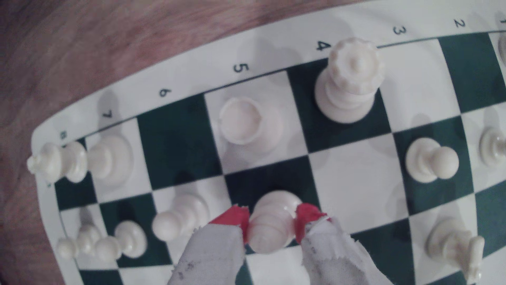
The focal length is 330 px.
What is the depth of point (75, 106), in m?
0.15
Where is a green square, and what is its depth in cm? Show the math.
Location: (174, 125)
Edges: (168, 104), (187, 182)
Size in the image = sqrt((187 - 168)**2 + (182 - 104)**2) = 80 px
Real size ~ 3.7 cm
Depth = focal length * real size / size in the image = 330 * 3.7 / 80 = 15.3 cm
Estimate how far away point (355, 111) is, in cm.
12.2
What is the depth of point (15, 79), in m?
0.17
